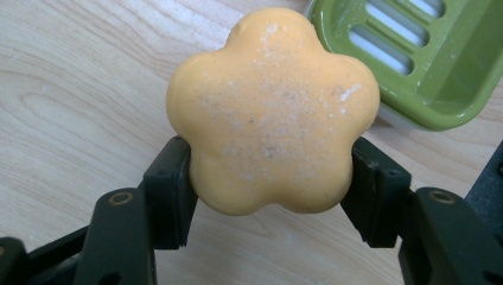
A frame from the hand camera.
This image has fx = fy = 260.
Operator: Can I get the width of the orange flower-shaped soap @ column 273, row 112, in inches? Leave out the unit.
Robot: 2.4
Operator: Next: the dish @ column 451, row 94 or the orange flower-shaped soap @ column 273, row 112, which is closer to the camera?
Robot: orange flower-shaped soap
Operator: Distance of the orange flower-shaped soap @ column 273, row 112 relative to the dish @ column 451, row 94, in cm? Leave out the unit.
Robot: 11.2
